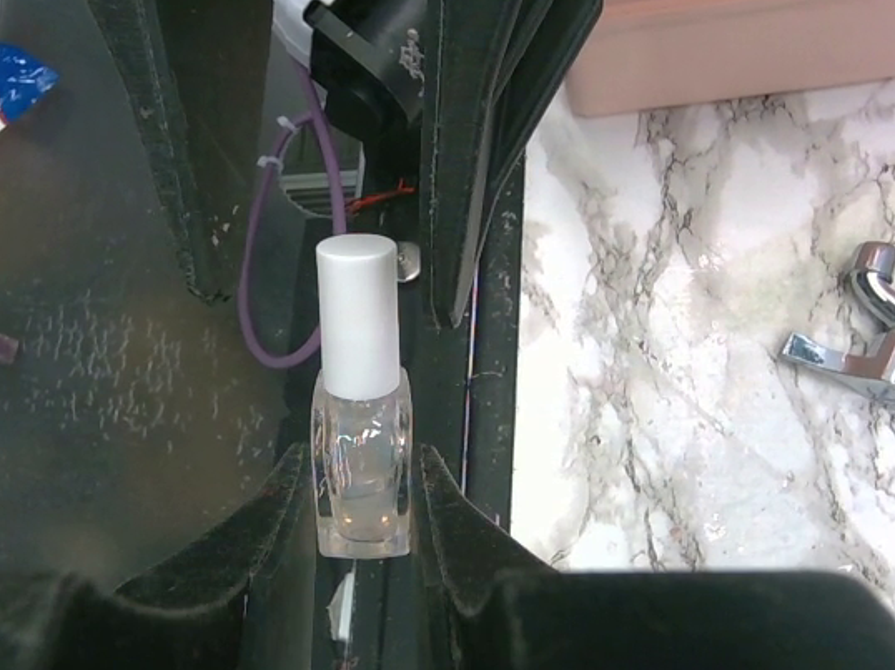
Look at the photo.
the small bottle at (361, 409) depth from viewpoint: 13 cm.
the white cap at (356, 263) length estimate: 3 cm.
the white cap at (356, 263) depth (from camera): 12 cm.
